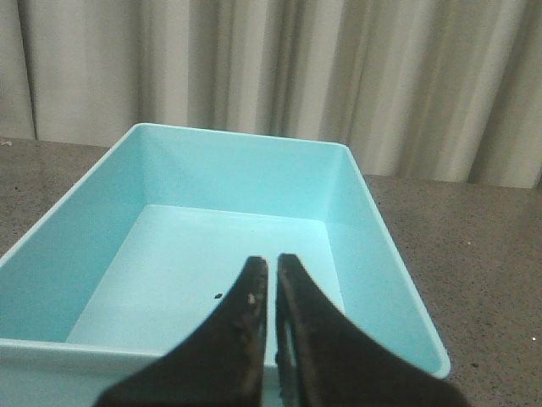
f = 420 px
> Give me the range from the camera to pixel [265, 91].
The camera is 63.0 centimetres from pixel [265, 91].
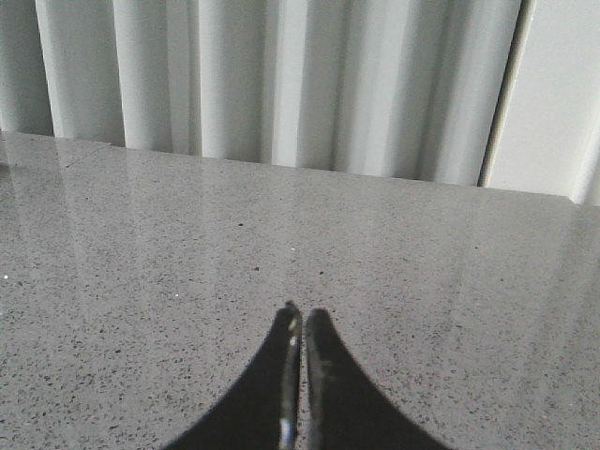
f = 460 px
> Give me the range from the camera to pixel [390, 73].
The camera is 62.7 centimetres from pixel [390, 73].
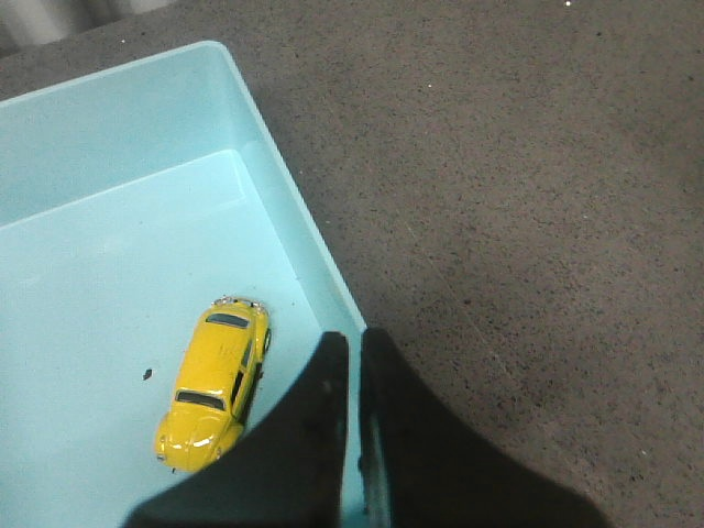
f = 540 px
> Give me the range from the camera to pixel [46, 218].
The camera is 39.5 centimetres from pixel [46, 218].
